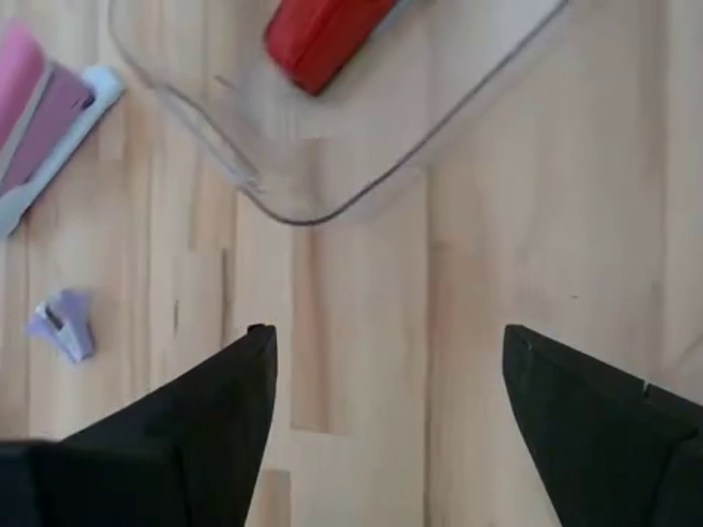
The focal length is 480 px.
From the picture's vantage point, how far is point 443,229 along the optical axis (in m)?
0.308

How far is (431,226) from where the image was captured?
30.9 centimetres

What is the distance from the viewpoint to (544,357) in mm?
87

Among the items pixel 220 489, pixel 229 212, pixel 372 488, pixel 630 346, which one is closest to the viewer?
pixel 220 489

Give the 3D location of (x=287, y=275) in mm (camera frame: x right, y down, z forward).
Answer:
(-44, 9, 331)

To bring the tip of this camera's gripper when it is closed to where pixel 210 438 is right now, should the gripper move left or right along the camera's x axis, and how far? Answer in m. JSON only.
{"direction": "left", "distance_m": 0.030}

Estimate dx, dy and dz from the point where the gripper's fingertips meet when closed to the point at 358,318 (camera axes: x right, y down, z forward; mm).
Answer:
(-6, 17, 209)

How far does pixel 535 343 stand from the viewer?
9.4 cm

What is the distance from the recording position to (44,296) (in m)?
0.376

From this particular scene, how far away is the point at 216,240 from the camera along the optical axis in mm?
343

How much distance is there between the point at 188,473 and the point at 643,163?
1.009 ft

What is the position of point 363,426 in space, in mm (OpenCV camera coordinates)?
(8, 110, 317)

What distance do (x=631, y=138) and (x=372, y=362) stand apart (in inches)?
8.33

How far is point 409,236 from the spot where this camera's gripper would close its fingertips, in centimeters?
20.8

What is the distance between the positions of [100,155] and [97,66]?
2.61 inches

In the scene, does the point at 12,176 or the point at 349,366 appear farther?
the point at 12,176

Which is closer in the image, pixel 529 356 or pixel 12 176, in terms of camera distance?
pixel 529 356

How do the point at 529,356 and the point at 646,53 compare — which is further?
the point at 646,53

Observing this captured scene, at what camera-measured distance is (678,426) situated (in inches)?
2.43

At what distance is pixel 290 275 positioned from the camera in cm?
33.0

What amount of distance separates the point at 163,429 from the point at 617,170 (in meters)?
0.300

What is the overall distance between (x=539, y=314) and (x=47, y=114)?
1.170 ft

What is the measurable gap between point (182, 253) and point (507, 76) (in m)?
0.254

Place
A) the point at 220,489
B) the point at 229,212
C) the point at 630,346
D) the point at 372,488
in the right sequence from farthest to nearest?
the point at 229,212
the point at 372,488
the point at 630,346
the point at 220,489

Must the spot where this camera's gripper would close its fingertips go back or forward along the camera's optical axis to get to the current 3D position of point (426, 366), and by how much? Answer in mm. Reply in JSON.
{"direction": "forward", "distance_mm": 199}

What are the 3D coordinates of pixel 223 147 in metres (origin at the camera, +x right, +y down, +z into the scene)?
(-0.093, -0.084, 0.343)

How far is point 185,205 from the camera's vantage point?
34.9 cm
